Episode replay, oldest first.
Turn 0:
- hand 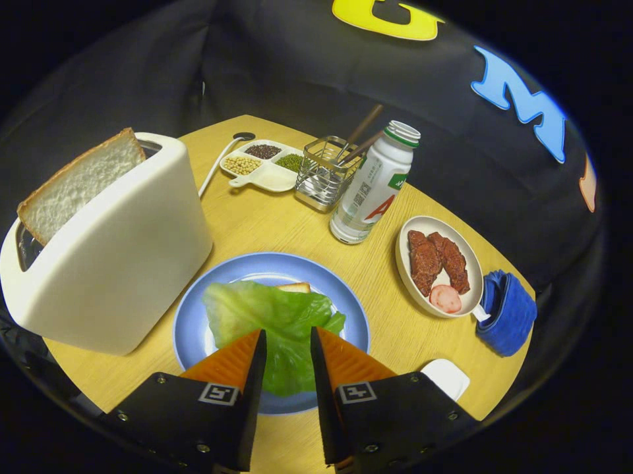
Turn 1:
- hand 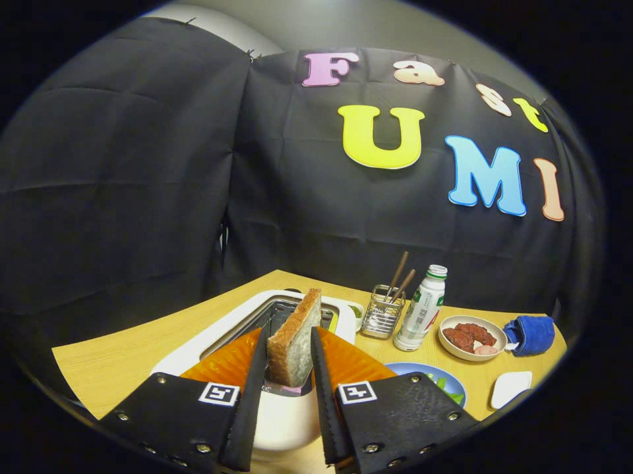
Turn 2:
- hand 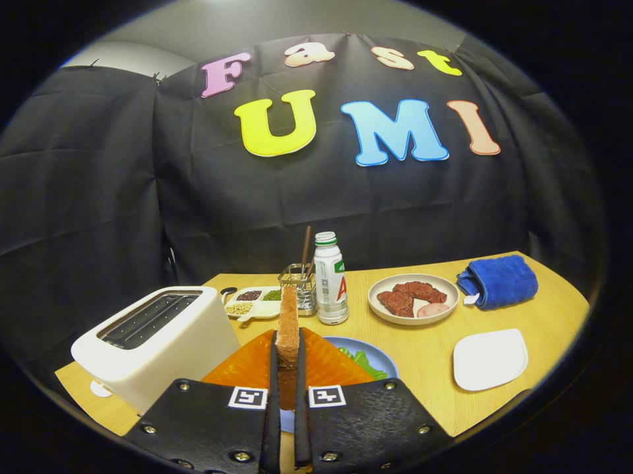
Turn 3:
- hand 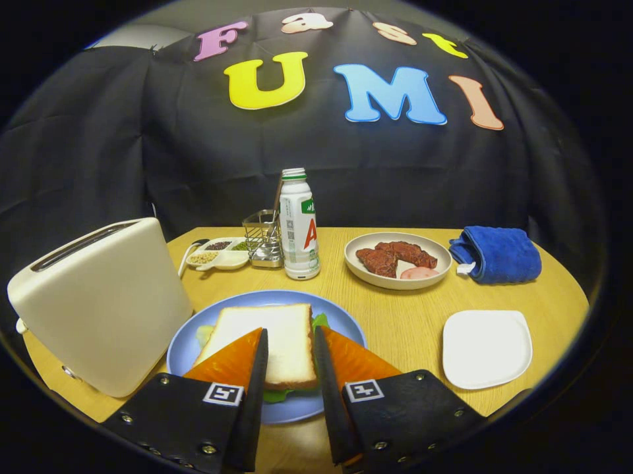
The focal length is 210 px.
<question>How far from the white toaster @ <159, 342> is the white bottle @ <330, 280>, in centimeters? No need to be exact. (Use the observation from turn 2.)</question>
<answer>29 cm</answer>
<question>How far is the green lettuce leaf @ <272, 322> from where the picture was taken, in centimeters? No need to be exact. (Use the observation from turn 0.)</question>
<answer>18 cm</answer>
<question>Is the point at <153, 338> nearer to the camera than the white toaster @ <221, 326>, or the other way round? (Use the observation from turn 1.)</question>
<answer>The white toaster @ <221, 326></answer>
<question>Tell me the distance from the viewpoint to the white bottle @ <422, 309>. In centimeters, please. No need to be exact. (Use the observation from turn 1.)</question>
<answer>31 cm</answer>
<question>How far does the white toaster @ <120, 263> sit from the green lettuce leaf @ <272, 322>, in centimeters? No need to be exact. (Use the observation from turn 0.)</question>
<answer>15 cm</answer>
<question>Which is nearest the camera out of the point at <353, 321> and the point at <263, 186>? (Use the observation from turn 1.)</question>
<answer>The point at <353, 321></answer>
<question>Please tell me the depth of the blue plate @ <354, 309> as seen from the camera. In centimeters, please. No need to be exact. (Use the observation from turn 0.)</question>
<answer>22 cm</answer>
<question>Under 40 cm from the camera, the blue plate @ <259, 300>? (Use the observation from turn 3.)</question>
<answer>Yes</answer>
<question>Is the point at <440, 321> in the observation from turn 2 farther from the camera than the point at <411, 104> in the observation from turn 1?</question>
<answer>No</answer>
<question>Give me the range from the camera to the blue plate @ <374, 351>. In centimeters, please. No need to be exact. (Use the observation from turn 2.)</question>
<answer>26 cm</answer>
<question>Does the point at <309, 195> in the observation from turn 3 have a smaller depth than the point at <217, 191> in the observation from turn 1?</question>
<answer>Yes</answer>
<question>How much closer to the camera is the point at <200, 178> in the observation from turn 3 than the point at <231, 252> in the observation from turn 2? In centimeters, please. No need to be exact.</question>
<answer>10 cm</answer>
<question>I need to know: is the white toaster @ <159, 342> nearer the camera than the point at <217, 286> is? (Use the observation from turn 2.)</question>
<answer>Yes</answer>
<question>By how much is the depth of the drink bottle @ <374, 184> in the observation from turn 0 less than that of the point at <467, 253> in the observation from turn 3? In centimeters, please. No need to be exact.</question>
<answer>13 cm</answer>
